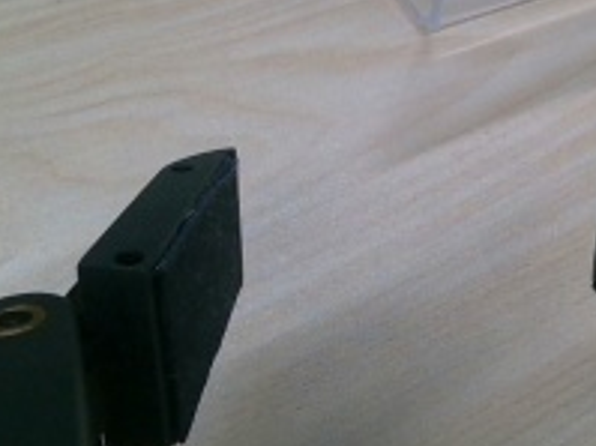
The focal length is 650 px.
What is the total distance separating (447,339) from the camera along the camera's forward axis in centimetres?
13.0

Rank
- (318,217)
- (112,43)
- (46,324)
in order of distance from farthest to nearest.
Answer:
(112,43) → (318,217) → (46,324)

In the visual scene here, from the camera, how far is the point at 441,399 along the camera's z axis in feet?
0.407

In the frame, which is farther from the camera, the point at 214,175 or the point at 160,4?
the point at 160,4

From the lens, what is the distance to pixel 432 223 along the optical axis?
14.2cm

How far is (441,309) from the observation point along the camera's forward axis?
0.132 metres

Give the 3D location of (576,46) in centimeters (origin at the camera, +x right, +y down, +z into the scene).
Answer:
(7.6, -4.8, 16.7)

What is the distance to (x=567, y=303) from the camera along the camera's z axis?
13.3 centimetres

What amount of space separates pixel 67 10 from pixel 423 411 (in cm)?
12.9

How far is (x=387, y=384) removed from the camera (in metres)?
0.125

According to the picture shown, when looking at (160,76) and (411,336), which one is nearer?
(411,336)

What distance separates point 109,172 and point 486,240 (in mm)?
84

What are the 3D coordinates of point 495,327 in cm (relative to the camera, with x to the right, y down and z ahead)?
(4.1, 2.2, 13.1)

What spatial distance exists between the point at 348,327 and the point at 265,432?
2.5 cm

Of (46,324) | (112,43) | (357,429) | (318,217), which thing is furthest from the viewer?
(112,43)

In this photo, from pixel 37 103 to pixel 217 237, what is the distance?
3.50 inches

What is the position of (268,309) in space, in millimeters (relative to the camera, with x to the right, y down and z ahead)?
(-6, 17, 132)

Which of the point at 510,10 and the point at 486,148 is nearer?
the point at 486,148

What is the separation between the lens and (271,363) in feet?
0.418

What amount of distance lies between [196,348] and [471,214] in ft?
0.274

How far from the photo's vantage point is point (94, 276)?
2.75 inches

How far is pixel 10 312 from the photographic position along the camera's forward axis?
71 mm

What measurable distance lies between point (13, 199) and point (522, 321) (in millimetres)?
109
